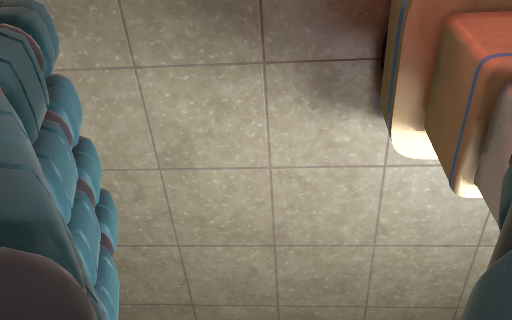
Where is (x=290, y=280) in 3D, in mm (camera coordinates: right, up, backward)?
(150, -525, -1926)

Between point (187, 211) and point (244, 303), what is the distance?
1.985 feet

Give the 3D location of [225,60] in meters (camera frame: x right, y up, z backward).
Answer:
(-0.092, 0.301, -1.336)

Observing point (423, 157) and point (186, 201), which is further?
point (186, 201)

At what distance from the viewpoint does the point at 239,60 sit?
1.33 m

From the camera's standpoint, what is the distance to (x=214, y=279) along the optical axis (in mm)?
1953

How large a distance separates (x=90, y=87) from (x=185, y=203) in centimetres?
55.1

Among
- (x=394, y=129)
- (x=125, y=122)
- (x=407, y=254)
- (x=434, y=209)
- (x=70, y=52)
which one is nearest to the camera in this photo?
(x=394, y=129)

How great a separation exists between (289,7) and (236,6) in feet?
0.49

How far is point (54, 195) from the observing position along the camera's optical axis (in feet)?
0.40

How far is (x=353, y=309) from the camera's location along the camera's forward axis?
202.2 cm

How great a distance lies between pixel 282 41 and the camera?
129.0 centimetres

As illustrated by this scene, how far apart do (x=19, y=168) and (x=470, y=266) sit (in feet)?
6.60

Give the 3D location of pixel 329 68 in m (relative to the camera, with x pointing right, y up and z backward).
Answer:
(0.221, 0.276, -1.331)

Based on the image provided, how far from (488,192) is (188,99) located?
90.7cm

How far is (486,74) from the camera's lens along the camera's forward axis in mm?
819

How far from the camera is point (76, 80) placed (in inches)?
55.35

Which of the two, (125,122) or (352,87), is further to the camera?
(125,122)

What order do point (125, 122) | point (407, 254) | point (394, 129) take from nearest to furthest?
point (394, 129), point (125, 122), point (407, 254)

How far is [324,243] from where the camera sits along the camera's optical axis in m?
1.78

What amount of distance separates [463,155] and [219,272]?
1262 mm

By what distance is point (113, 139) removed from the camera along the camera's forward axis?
1.53m

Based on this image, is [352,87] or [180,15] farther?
[352,87]
